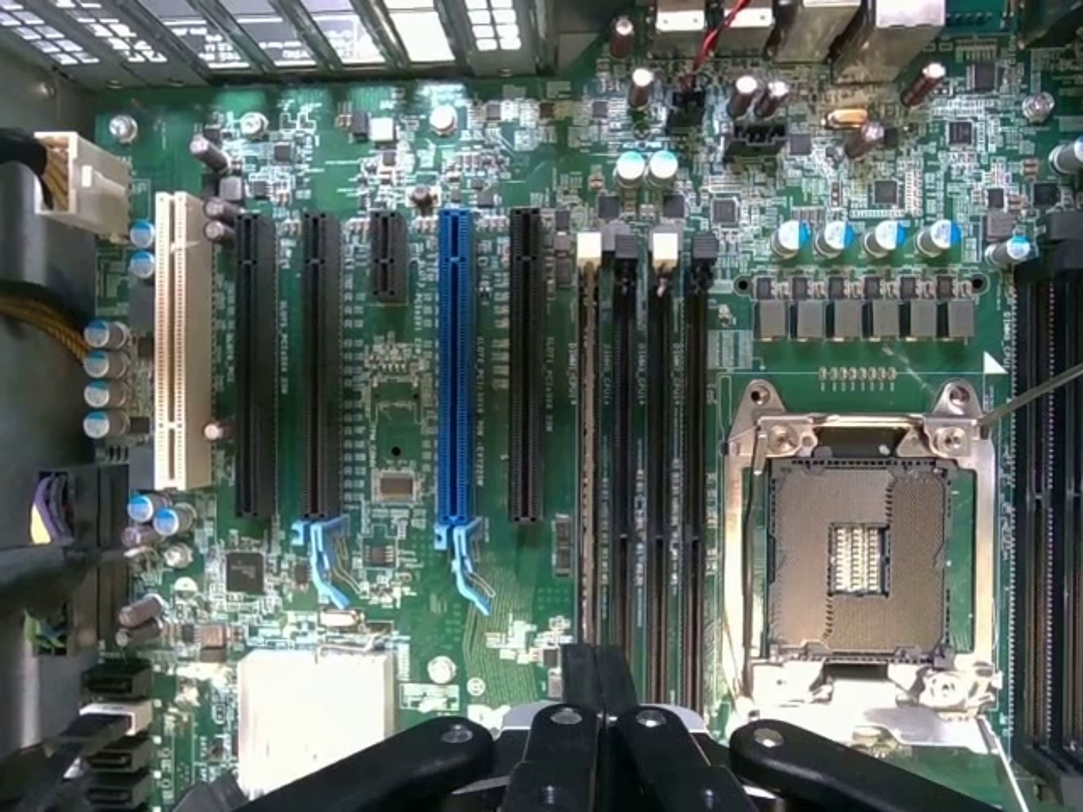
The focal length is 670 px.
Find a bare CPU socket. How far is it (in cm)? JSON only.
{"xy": [858, 560], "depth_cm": 19.2}
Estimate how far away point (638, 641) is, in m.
0.195
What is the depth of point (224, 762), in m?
0.205
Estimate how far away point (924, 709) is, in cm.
18.6
